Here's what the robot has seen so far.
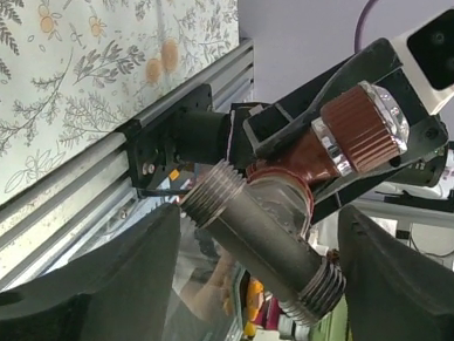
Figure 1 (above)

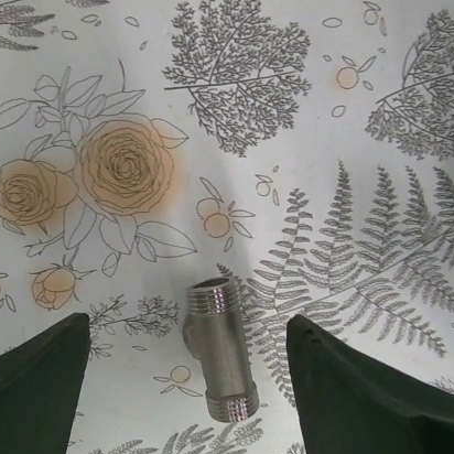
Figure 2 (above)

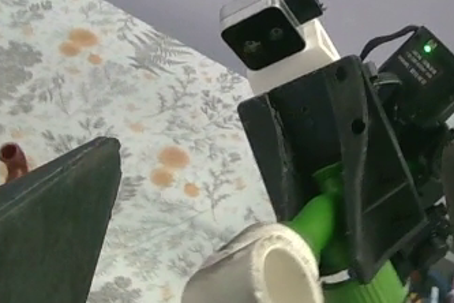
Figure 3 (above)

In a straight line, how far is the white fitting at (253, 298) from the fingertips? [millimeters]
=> Around 41mm, I'd say.
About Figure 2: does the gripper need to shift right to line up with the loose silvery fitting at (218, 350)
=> yes
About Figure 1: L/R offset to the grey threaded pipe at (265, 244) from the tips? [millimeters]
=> 3mm to the right or so.
